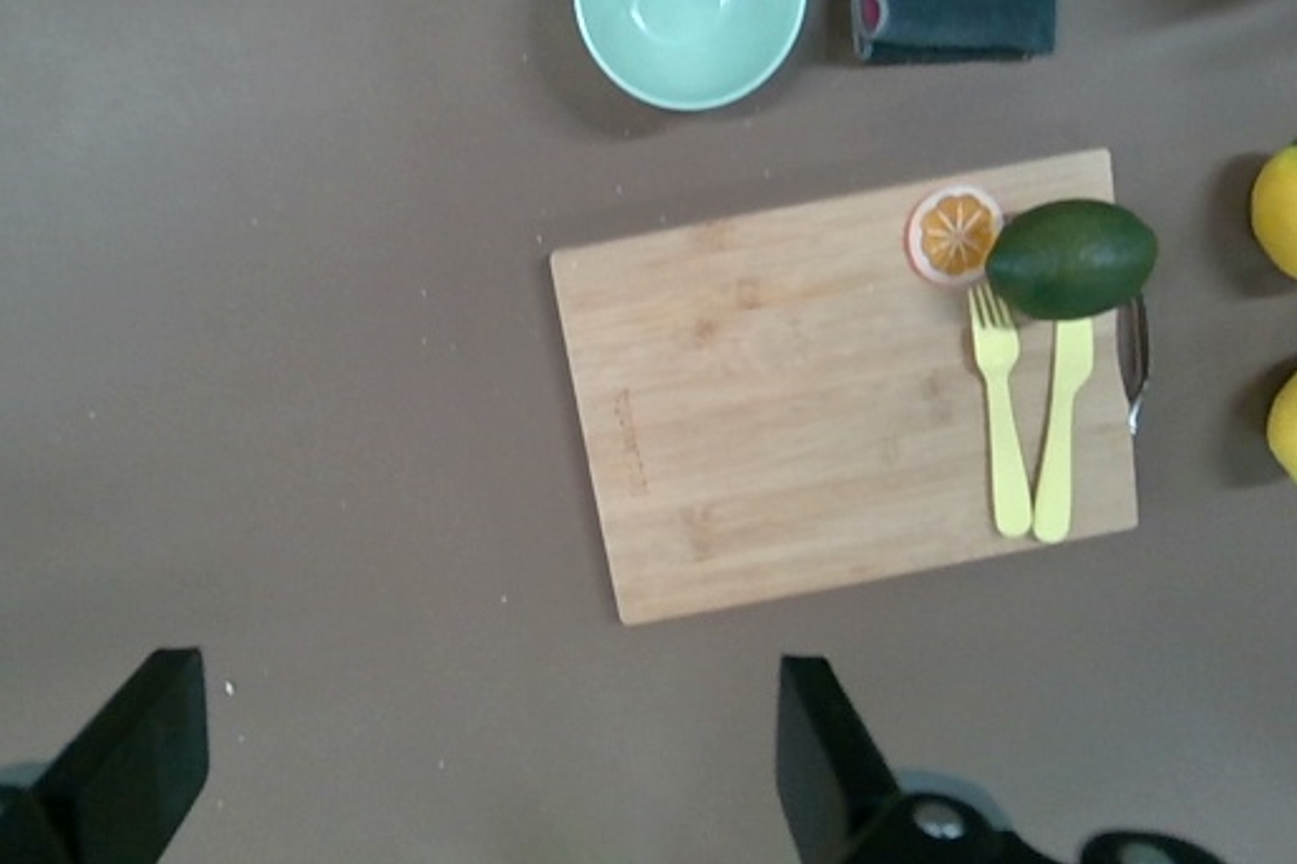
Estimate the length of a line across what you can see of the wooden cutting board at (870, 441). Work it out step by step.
Real size ≈ 23.9 cm
Edges: (828, 199), (893, 573)
Apparent size = √((893 - 828)² + (573 - 199)²) = 380 px
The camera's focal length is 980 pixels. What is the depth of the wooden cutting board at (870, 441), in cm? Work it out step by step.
Depth = focal length · real size / apparent size = 980 · 23.9 / 380 = 61.6 cm
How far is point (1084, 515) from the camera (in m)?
0.60
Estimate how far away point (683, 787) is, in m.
0.65
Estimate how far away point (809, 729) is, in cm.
12.7
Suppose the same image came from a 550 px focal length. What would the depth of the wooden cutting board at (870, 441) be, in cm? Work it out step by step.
Depth = focal length · real size / apparent size = 550 · 23.9 / 380 = 34.6 cm
